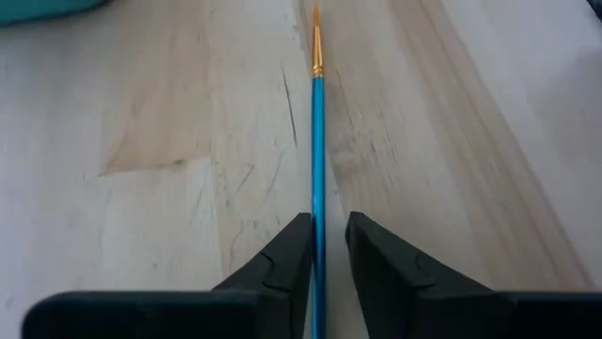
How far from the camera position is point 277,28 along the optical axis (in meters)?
0.109

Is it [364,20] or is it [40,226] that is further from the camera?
[364,20]

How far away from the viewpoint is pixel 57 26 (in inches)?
4.29

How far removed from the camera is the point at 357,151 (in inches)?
3.77

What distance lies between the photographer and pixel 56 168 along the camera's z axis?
94mm

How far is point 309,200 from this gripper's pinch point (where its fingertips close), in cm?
2.5

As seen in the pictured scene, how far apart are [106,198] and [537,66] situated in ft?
0.486

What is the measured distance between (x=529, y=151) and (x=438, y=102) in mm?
32

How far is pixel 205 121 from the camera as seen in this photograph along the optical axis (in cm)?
9.9

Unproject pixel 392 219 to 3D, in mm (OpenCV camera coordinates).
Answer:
(26, 14, 90)

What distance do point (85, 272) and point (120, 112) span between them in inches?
1.97

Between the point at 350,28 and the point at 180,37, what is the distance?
6.1 centimetres

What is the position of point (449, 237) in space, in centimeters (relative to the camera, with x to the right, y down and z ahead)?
(4.2, 1.9, 8.8)

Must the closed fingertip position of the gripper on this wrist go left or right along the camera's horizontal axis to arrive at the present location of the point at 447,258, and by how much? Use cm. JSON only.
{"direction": "right", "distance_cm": 3.1}

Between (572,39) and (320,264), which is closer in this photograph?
(320,264)

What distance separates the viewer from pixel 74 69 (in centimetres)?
10.4

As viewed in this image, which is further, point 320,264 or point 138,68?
point 138,68

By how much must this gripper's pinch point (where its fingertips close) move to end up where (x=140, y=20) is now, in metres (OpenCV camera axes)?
(-0.069, -0.074, 0.000)

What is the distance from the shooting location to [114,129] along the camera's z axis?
0.321ft

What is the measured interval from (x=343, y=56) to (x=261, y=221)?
0.206 feet

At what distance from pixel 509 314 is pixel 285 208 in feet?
0.203

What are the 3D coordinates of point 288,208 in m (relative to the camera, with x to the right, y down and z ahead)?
(-0.004, 0.011, 0.089)

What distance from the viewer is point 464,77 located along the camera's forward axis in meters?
0.103

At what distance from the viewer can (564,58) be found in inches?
4.15
